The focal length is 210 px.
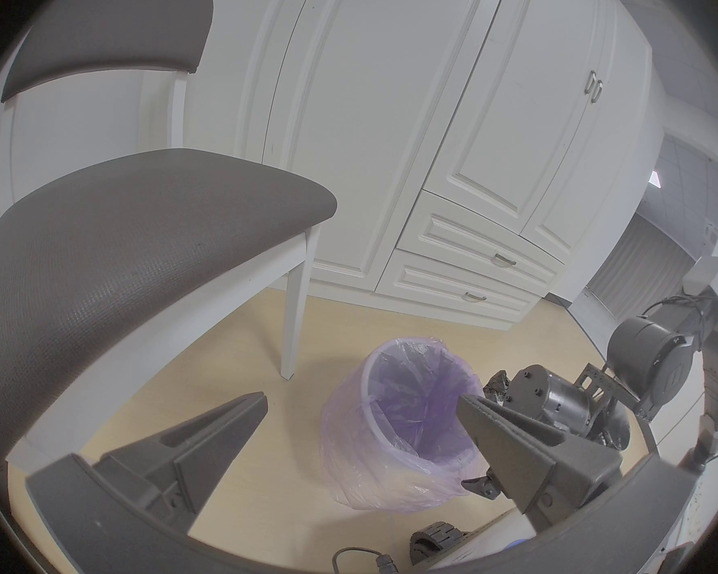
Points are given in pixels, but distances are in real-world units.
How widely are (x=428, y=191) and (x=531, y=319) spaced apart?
1294 mm

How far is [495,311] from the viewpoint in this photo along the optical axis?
2.732 ft

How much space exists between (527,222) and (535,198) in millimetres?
83

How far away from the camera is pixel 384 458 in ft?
0.681

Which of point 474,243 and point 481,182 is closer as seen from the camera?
point 481,182

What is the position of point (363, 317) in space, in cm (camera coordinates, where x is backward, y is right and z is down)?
(-73.1, 1.4, 10.5)

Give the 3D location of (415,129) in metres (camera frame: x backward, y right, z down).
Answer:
(-0.410, 0.131, -0.368)

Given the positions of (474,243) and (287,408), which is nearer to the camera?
(287,408)

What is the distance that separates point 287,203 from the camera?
0.551 ft

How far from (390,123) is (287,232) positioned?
0.428m

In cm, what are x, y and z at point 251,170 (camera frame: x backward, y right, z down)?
(-22.0, -13.0, -14.2)

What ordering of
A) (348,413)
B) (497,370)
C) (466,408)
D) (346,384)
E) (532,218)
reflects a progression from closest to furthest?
(466,408), (348,413), (346,384), (532,218), (497,370)

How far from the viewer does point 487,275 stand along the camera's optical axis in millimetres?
690

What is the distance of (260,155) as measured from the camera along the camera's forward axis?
1.402ft

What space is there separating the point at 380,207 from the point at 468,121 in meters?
0.317

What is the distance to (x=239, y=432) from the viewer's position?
2.49 inches

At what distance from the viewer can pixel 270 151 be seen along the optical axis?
42.5cm

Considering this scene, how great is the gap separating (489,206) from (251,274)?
2.086ft

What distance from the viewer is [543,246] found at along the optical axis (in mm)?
622

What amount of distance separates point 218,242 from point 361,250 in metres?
0.523

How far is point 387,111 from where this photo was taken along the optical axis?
385 mm

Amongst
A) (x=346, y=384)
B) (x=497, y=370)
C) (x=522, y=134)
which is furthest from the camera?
(x=497, y=370)

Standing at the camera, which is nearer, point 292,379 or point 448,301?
point 292,379
